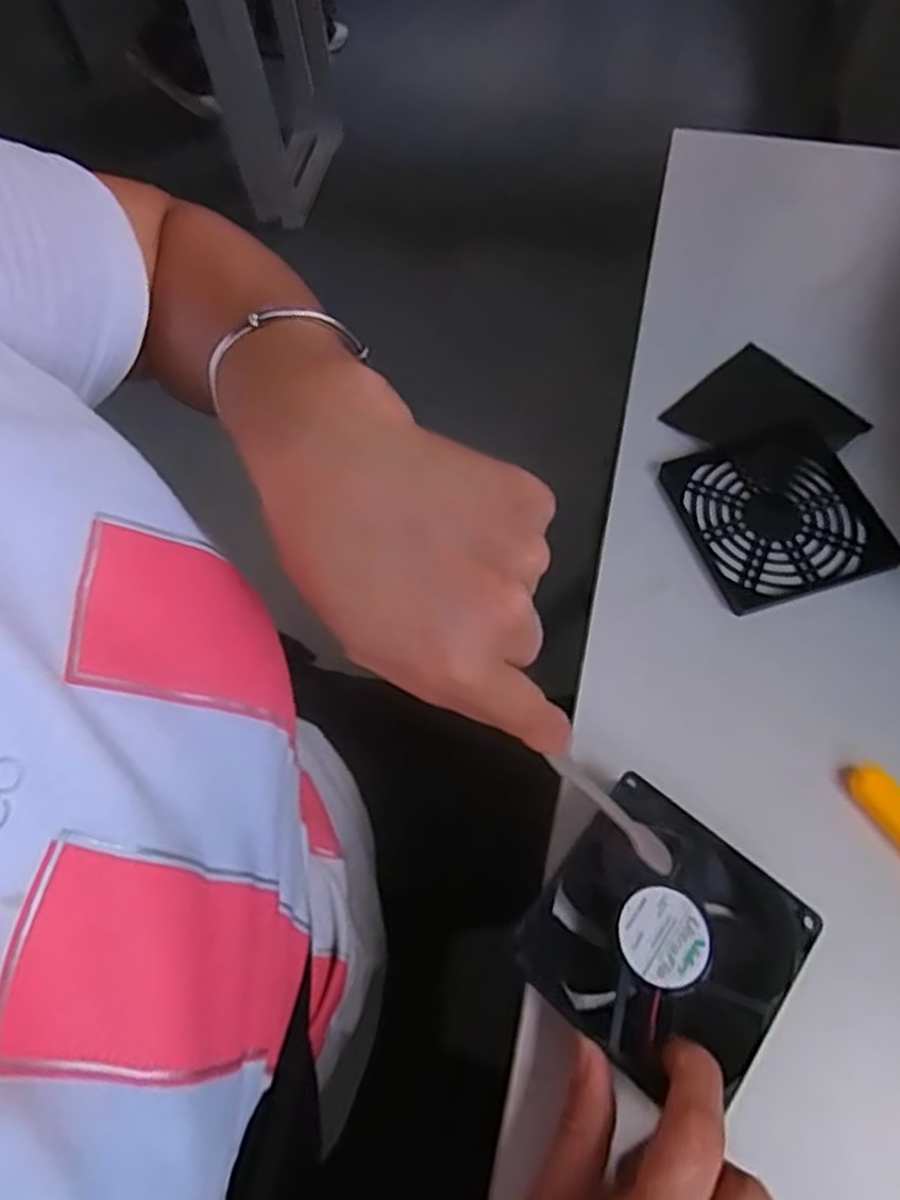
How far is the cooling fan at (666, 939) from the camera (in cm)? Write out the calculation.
Endpoints: (554, 869), (768, 1033)
True span: about 11.0 cm
Span in the image = sqrt((768 - 554)^2 + (1033 - 869)^2) = 270 px
Focal length: about 770 px
Distance = focal length * true span / span in the image = 770 * 11.0 / 270 = 31.4 cm
